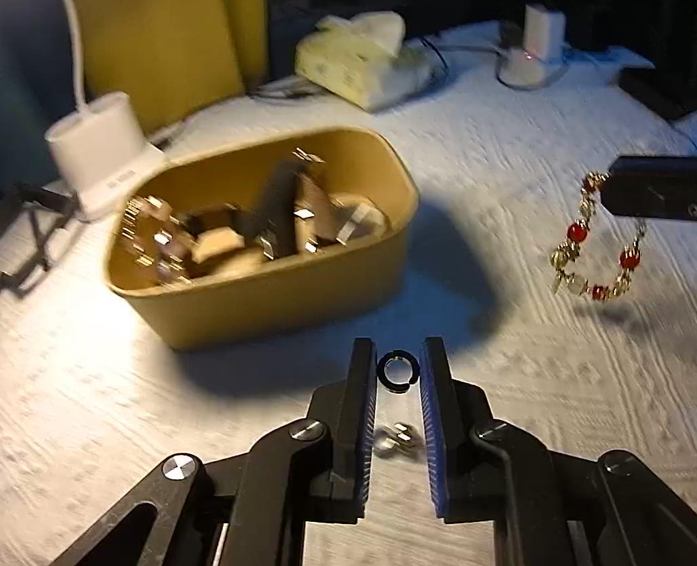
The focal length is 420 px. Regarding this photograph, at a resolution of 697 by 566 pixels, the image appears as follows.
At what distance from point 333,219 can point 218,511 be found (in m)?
0.171

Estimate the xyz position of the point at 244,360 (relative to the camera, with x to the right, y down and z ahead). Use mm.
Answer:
(-54, 40, 207)

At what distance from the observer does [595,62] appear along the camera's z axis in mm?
366

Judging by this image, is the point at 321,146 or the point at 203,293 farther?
the point at 321,146

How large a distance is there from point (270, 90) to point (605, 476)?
0.477m

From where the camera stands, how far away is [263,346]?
212 millimetres

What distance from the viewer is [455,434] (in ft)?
0.263

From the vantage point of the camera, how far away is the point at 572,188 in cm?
26.5

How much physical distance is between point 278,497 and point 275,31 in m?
0.520

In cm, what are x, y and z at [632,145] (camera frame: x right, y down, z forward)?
(24.9, -11.7, 29.1)

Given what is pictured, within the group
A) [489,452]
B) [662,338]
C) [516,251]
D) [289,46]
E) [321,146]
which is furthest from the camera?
[289,46]

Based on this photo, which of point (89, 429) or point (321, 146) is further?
point (321, 146)

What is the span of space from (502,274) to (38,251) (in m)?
0.327

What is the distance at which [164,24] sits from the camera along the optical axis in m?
0.330

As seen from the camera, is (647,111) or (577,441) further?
(647,111)

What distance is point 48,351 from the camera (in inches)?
8.61

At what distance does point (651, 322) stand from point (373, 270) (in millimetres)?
155

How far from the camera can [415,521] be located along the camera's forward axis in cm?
14.6

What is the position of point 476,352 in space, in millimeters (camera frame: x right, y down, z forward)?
(61, 34, 194)

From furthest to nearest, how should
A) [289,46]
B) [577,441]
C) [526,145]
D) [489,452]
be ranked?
[289,46], [526,145], [577,441], [489,452]

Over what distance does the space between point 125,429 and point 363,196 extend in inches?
7.99

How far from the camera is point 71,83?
33.8 cm

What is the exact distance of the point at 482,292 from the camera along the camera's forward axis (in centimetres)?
21.7
